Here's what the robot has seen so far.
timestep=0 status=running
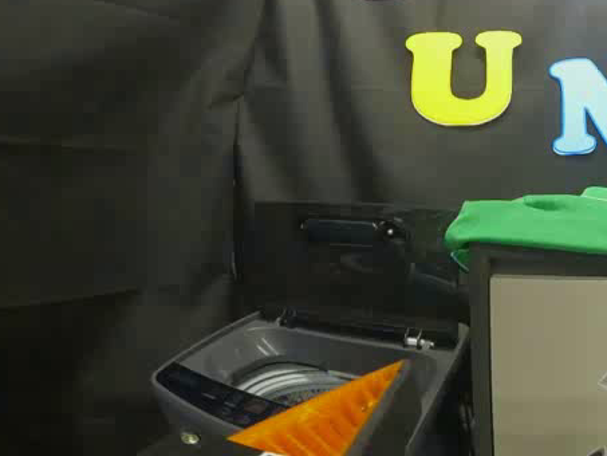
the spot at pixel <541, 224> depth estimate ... 294 millimeters
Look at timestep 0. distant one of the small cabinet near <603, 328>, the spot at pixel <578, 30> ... the spot at pixel <578, 30>
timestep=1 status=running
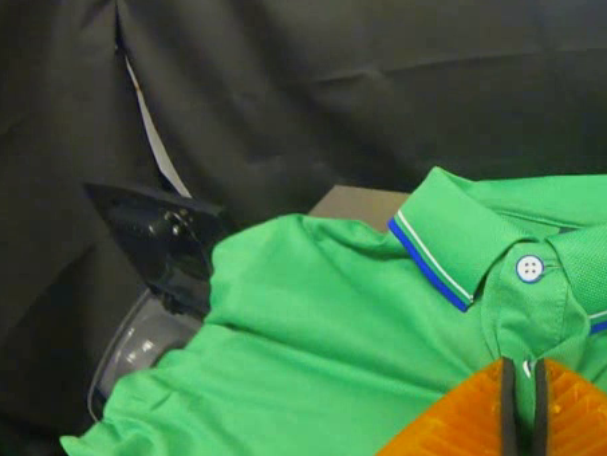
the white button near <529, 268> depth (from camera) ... 153 millimeters
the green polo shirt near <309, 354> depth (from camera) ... 203 millimeters
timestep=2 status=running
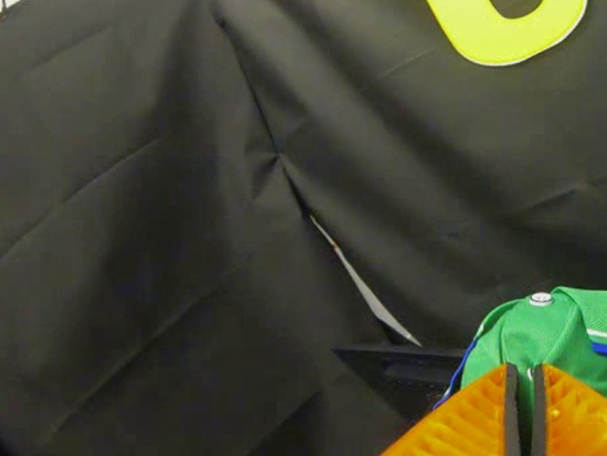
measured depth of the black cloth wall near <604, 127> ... 576 millimeters
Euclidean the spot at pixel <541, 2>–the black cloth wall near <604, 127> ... 280 millimeters
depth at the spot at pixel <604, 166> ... 603 millimeters
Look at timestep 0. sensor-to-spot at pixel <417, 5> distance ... 1125 millimeters
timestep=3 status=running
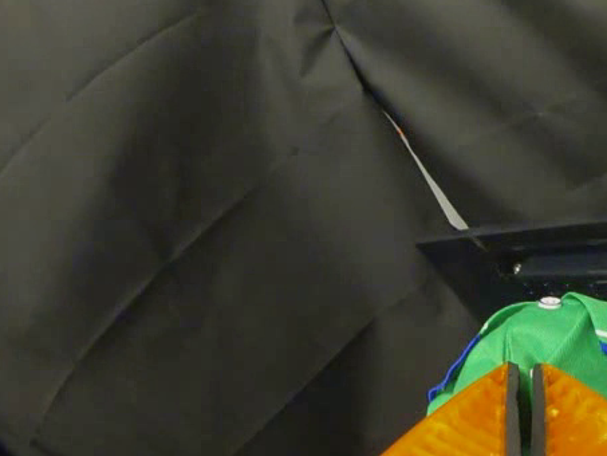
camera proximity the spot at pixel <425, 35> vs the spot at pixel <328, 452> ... the spot at pixel <425, 35>
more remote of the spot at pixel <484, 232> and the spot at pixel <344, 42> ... the spot at pixel <344, 42>
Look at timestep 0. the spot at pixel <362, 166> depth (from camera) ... 1157 millimeters
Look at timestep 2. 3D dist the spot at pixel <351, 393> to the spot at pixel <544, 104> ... 840 millimeters
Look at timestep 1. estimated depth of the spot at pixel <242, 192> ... 1044 millimeters
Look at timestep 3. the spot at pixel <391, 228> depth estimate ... 794 millimeters
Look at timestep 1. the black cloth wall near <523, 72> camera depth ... 602 millimeters
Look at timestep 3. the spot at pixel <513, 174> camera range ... 701 millimeters
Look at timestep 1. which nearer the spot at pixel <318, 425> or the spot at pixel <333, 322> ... the spot at pixel <318, 425>
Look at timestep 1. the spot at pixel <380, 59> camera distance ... 727 millimeters
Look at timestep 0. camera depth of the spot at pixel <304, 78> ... 1197 millimeters
